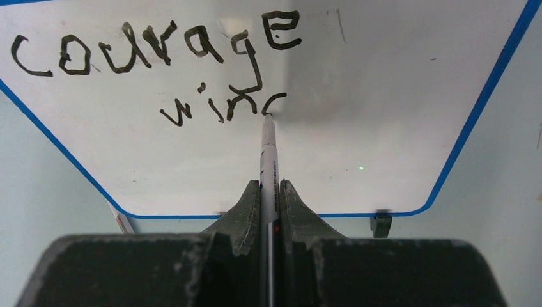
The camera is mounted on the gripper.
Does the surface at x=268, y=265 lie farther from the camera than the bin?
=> I don't see any bin in this image.
From the surface at x=410, y=175, how far is the surface at x=399, y=82 in centimetres?
=> Roughly 8.6 centimetres
Distance of the fresh small curve from the lens in centimetres?
=> Roughly 16.2 centimetres
